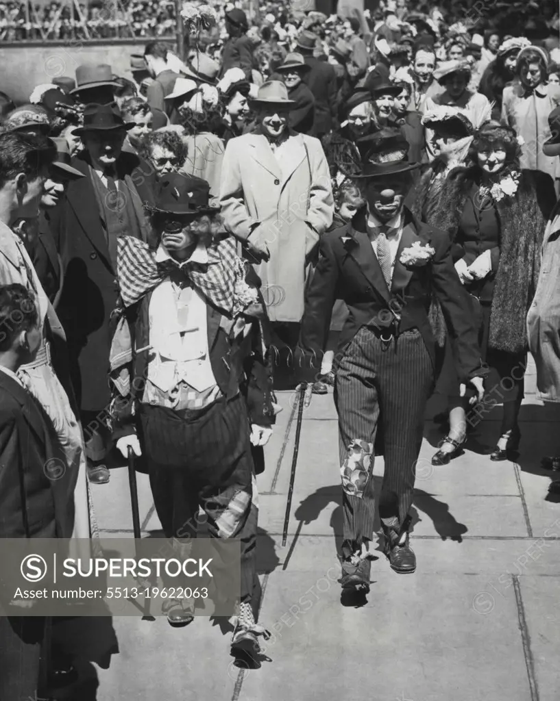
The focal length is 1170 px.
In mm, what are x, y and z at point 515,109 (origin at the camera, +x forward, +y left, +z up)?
(11125, -2245, 2300)

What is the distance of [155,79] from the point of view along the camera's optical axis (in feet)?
40.8

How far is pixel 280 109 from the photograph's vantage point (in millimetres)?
9031

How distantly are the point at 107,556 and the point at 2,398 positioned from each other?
2.37 metres

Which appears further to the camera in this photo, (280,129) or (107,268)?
(280,129)

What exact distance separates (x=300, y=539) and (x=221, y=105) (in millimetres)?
4906

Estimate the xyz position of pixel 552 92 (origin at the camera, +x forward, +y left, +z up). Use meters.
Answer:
(11.09, -2.60, 2.46)

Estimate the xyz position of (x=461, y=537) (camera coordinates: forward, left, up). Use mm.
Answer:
(6598, -1028, -1061)

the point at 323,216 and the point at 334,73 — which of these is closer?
the point at 323,216

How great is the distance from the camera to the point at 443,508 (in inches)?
276

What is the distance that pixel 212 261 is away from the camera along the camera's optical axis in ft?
17.5

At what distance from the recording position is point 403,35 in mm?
15859

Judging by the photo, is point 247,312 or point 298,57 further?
point 298,57

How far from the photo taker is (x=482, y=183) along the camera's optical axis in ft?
25.0

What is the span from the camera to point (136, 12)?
2361cm

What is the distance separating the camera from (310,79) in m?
13.1

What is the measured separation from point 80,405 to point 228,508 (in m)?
2.56

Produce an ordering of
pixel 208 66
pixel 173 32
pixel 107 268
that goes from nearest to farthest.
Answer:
pixel 107 268 < pixel 208 66 < pixel 173 32

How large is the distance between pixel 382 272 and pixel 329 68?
776 cm

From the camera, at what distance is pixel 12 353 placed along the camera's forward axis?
171 inches

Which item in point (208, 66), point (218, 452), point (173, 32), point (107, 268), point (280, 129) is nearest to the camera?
point (218, 452)

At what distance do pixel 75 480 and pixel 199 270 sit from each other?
3.60ft

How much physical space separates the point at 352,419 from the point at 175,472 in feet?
3.34
